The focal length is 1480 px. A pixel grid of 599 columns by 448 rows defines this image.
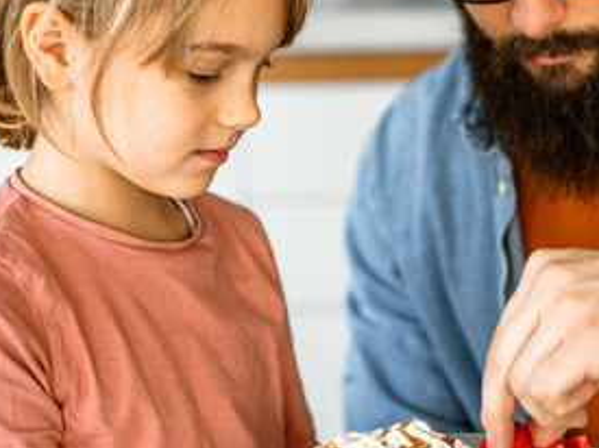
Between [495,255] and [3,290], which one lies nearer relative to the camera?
[3,290]

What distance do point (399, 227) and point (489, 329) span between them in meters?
0.16

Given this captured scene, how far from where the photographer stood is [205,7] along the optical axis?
122 centimetres

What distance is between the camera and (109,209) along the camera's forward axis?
1339 millimetres

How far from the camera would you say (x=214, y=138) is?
1260mm

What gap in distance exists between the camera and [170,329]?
4.34 feet

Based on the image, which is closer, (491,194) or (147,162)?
(147,162)

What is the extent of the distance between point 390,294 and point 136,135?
0.57 m

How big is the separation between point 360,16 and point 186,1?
1.77 metres

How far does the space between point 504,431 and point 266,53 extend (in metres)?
0.39

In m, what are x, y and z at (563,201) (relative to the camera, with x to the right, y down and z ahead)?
(0.30, -0.03, 1.66)

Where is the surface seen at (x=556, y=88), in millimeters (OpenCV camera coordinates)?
(278, -148, 1585)

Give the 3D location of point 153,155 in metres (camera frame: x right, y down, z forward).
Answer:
(-0.12, -0.06, 1.24)

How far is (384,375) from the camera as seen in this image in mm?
1714

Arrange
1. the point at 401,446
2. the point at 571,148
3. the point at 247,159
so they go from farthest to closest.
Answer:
the point at 247,159, the point at 571,148, the point at 401,446

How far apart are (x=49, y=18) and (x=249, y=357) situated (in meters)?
0.36

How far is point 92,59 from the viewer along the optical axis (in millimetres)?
1236

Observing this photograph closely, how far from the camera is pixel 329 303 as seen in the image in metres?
3.11

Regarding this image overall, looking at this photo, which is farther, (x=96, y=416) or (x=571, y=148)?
(x=571, y=148)

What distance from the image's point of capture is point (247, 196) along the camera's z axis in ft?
9.93

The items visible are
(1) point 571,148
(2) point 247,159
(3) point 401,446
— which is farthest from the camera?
(2) point 247,159

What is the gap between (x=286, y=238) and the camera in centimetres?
305

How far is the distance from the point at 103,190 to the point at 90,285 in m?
0.10
